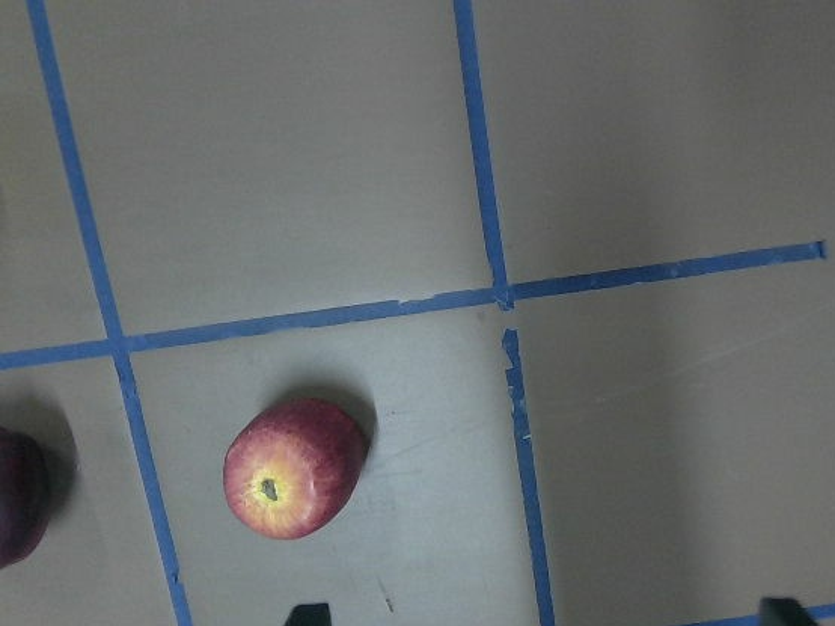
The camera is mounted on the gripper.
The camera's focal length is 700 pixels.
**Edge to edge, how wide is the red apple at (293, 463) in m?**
About 0.082 meters

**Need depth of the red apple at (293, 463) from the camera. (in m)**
About 0.376 meters

